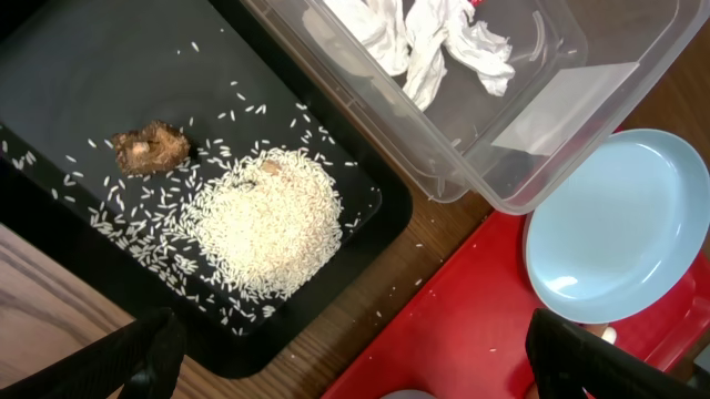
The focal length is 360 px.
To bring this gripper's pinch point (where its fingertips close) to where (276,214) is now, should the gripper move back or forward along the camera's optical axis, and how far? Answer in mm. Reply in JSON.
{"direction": "forward", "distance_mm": 177}

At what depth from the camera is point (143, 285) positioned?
25.9 centimetres

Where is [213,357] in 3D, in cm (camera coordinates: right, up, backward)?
(-11.1, -12.2, -27.9)

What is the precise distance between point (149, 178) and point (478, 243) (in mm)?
267

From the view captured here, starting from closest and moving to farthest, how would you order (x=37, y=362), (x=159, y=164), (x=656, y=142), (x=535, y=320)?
(x=535, y=320), (x=159, y=164), (x=37, y=362), (x=656, y=142)

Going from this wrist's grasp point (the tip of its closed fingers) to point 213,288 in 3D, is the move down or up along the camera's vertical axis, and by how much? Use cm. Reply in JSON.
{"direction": "down", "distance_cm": 3.3}

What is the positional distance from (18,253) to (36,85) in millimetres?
113

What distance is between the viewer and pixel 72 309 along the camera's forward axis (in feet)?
0.840

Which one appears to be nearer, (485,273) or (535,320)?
(535,320)

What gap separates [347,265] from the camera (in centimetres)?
29.4

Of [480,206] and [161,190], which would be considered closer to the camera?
[161,190]

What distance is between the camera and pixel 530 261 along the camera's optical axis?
32.8 cm

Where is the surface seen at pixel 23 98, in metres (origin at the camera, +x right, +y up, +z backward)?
(-0.208, 0.064, -0.223)

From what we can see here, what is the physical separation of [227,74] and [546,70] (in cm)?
24.9

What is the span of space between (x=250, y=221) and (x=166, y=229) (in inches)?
2.28

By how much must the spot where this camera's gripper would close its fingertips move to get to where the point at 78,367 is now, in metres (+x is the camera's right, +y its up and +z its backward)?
(-0.048, 0.004, 0.032)

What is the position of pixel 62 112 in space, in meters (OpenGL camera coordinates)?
(-0.189, 0.057, -0.229)

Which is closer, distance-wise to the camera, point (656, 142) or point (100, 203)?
point (100, 203)

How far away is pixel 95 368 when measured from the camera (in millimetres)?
65

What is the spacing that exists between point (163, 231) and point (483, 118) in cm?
26.0

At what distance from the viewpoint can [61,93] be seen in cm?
22.7

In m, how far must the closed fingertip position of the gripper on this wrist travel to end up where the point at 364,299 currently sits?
0.217

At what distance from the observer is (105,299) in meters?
0.260

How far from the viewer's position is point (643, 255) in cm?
35.5

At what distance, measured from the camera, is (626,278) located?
1.170 ft

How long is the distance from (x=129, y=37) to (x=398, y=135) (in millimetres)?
194

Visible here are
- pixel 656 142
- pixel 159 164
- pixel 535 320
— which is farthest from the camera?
pixel 656 142
